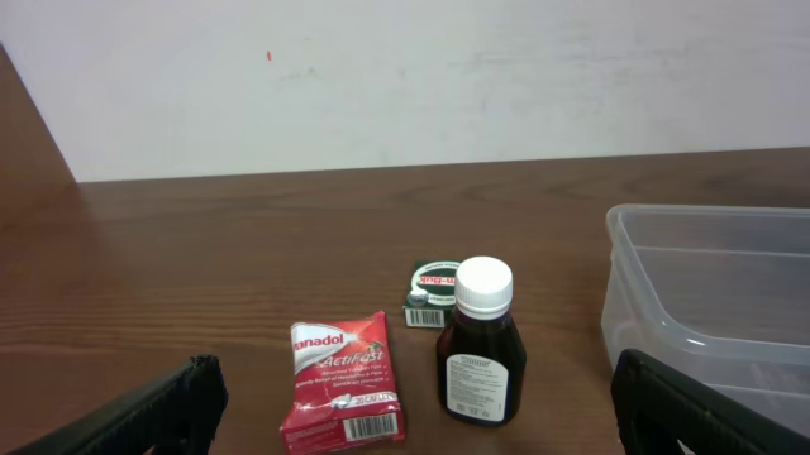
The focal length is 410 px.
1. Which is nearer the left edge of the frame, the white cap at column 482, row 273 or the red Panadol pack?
The red Panadol pack.
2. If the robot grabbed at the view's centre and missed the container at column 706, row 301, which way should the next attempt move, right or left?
Right.
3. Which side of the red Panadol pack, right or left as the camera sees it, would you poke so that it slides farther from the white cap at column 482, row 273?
Right.
